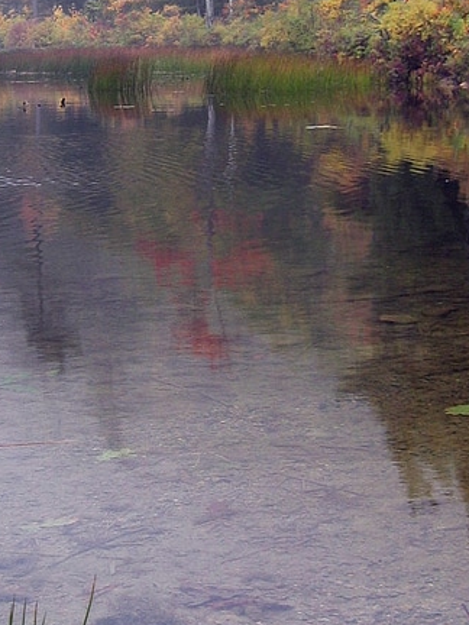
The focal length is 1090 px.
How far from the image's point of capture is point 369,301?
5.24 meters

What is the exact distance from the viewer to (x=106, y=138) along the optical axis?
12385mm

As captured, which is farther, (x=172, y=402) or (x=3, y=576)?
(x=172, y=402)

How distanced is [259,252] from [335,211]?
1358 millimetres

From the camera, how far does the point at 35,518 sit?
116 inches

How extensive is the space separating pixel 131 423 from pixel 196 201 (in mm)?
4616

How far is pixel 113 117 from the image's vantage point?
585 inches

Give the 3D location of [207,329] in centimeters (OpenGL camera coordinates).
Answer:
(-12, -7, -484)

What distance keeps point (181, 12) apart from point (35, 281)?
35.5 metres

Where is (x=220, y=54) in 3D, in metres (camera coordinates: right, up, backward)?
(-0.26, 5.19, -21.63)

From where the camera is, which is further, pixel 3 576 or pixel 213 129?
pixel 213 129

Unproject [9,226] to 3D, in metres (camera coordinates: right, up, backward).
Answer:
(-1.52, 0.58, -7.26)

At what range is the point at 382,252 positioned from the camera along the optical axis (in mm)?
6315

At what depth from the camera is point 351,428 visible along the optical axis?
3.62 m

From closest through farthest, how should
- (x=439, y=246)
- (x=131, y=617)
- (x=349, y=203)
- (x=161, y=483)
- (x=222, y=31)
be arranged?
(x=131, y=617), (x=161, y=483), (x=439, y=246), (x=349, y=203), (x=222, y=31)

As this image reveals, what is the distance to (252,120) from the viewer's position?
13.9m

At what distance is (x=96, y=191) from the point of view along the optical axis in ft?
28.4

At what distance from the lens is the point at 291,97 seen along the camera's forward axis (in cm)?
1659

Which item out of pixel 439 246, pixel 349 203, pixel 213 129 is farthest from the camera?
pixel 213 129

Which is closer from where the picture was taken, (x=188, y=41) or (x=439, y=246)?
(x=439, y=246)

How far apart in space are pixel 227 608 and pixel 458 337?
2.43 metres

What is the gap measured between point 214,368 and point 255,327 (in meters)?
0.61

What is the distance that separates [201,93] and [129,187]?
10304mm
